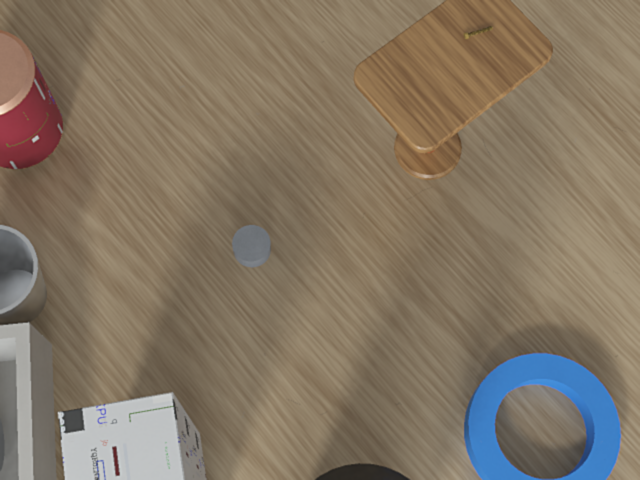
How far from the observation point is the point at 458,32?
2.453 ft

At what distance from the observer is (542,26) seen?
0.93 meters

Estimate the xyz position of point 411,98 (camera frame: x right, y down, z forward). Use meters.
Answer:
(0.063, -0.098, 0.731)

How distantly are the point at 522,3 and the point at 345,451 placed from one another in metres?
0.42

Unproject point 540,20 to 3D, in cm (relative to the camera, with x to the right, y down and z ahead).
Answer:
(19.5, -19.4, 93.3)

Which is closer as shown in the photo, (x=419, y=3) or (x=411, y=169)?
(x=411, y=169)

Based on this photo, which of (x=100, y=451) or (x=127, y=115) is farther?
(x=127, y=115)

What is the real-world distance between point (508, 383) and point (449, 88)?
0.23m

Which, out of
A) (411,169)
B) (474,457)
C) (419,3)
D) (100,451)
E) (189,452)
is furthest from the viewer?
(419,3)

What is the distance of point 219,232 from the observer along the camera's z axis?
0.87 metres

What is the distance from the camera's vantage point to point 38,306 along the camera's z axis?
82.1 centimetres

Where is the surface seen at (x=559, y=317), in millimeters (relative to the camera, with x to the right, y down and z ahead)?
(193, 62, 850)

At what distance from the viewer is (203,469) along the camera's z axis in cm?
79.0

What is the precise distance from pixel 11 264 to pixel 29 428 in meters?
0.16

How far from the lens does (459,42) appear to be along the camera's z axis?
74.5 cm

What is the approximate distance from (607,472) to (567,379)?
0.07 meters

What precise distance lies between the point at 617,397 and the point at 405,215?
22.2 centimetres

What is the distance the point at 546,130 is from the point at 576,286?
13.9 cm

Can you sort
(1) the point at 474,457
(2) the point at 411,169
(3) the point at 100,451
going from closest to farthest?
(3) the point at 100,451 < (1) the point at 474,457 < (2) the point at 411,169

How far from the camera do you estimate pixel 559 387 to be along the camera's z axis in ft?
2.70

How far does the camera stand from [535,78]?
0.92m

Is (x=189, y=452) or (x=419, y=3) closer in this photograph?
(x=189, y=452)

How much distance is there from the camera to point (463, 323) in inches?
33.33
